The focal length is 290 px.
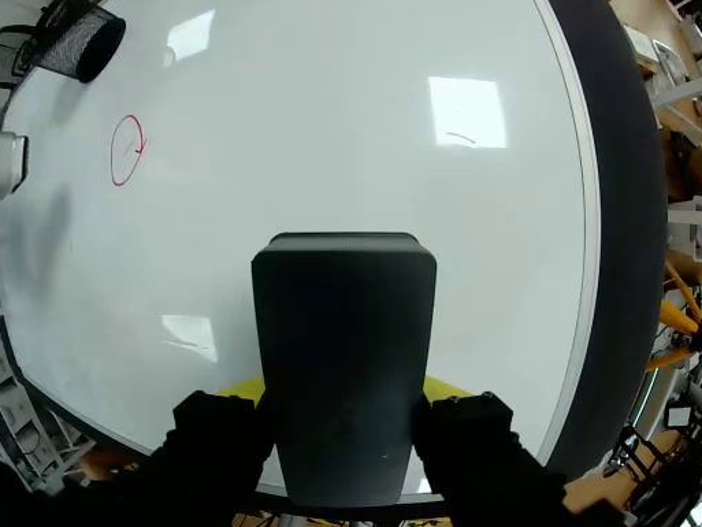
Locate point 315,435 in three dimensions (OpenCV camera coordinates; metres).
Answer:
(-0.011, 0.057, 0.083)

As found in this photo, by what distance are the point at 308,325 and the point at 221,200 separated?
12.7 cm

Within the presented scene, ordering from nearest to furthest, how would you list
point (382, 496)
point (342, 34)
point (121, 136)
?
point (382, 496)
point (342, 34)
point (121, 136)

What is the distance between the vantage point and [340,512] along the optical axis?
205 mm

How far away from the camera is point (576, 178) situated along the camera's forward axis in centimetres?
14.4

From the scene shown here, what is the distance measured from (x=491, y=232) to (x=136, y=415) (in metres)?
0.36

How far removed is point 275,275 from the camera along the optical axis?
0.241 ft

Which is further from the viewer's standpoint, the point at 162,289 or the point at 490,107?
the point at 162,289

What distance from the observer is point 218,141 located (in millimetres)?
160

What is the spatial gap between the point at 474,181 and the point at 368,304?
11.7 centimetres

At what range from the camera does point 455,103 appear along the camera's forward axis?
0.14m

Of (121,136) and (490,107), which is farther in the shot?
(121,136)

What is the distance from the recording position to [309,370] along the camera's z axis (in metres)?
0.08

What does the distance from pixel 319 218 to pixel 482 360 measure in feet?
0.45

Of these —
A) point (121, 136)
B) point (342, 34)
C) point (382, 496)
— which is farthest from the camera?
point (121, 136)

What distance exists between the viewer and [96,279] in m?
0.19

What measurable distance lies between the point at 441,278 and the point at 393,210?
0.05 meters

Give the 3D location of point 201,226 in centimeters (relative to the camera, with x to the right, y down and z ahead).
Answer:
(-9.7, -2.5, 16.9)

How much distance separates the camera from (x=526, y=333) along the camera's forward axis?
0.530ft

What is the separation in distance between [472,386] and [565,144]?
17.6 centimetres

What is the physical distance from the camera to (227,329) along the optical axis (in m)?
0.18

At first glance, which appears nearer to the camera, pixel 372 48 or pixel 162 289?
pixel 372 48

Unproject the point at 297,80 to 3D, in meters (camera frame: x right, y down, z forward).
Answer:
(-0.032, -0.114, 0.151)
